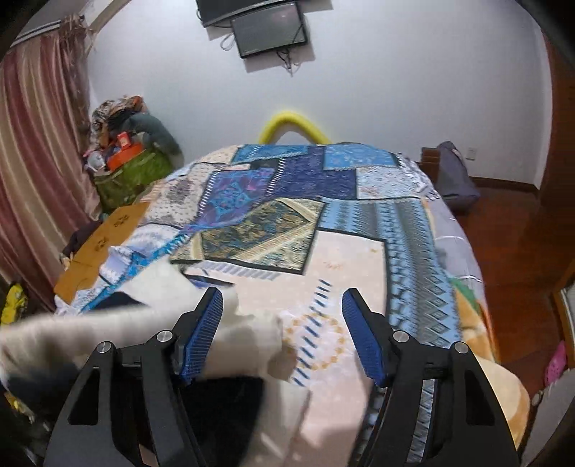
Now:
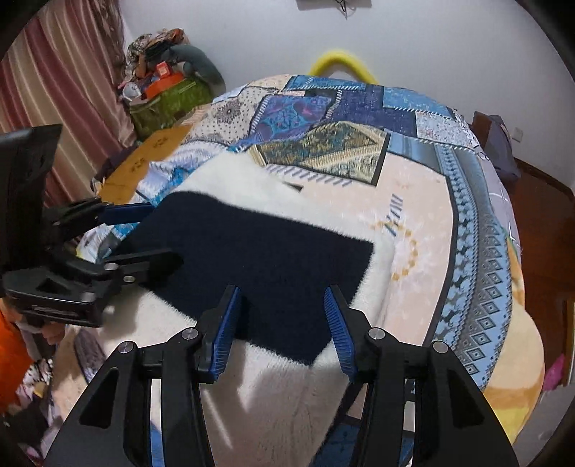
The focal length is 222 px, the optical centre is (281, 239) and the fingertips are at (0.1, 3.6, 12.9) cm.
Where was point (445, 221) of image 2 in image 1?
[377, 297]
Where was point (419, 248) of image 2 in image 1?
[346, 334]
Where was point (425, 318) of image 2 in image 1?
[361, 396]
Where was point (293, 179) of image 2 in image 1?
[224, 277]
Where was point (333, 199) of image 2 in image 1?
[258, 297]
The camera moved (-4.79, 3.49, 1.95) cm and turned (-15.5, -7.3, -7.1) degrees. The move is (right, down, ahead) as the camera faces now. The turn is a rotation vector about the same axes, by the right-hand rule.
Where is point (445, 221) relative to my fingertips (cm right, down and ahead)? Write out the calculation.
In image 1: (377, 297)
Lens distortion: too large to triangulate
Depth ≈ 17.3 cm
Right of the camera ≈ 16.0 cm
Down from the camera ≈ -1.7 cm
From the fingertips = (right, down, depth) - fingertips = (16.0, -1.7, 17.3) - (0.1, 3.6, 12.9) = (15.9, -5.3, 4.4) cm
If I closed now, would that point be between the fingertips? no
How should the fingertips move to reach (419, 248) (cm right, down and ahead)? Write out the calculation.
In image 1: (346, 334)
Lens distortion: too large to triangulate
Depth ≈ 16.6 cm
Right of the camera ≈ 12.0 cm
Down from the camera ≈ 0.8 cm
From the fingertips = (right, down, depth) - fingertips = (12.0, 0.8, 16.6) - (0.1, 3.6, 12.9) = (11.9, -2.8, 3.7) cm
If I closed now, would that point be between the fingertips? no
